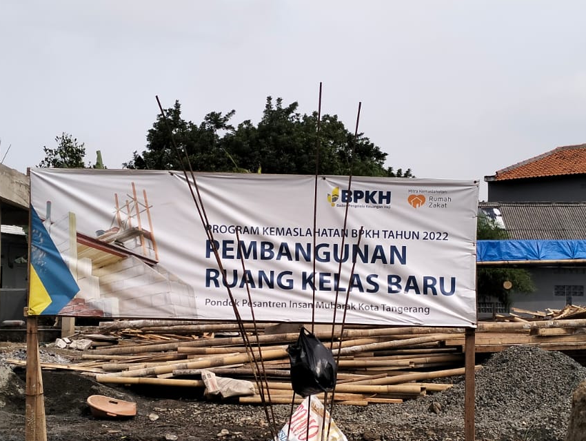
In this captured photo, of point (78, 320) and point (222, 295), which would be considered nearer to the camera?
point (222, 295)

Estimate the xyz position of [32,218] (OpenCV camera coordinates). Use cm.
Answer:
(-235, -1, 740)

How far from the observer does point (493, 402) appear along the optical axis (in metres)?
11.1

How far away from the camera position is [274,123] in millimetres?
35461

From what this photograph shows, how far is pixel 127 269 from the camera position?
7509 millimetres

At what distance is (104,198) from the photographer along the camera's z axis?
24.7ft

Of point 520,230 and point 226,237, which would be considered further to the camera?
point 520,230

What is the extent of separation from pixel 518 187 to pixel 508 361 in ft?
101

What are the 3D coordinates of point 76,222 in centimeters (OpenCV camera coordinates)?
(-199, 3, 754)

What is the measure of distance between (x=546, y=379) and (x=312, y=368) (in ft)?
22.7

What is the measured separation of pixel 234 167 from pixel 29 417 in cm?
2577

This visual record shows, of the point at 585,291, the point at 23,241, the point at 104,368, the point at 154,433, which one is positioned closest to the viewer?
the point at 154,433

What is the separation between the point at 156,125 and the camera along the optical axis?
1469 inches

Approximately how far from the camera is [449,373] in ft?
42.1

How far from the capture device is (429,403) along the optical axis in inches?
450

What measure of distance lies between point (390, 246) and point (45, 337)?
1780 cm

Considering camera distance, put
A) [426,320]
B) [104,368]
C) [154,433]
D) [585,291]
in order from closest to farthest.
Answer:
[426,320], [154,433], [104,368], [585,291]

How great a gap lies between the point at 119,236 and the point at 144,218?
0.28 m

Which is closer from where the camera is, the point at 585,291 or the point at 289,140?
the point at 585,291

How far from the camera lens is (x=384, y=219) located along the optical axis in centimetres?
752

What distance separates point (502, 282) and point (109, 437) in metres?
18.3

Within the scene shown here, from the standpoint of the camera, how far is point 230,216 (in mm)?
7500

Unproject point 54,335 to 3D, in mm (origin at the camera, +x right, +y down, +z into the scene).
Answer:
(-7017, 3373, 23878)
